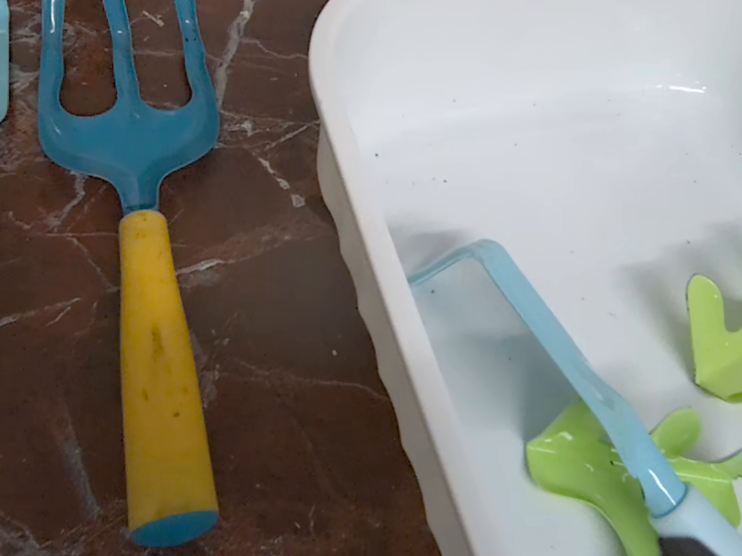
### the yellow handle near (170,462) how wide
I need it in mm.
roughly 22 mm

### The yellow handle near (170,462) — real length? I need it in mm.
roughly 101 mm

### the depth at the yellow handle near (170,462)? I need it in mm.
roughly 192 mm

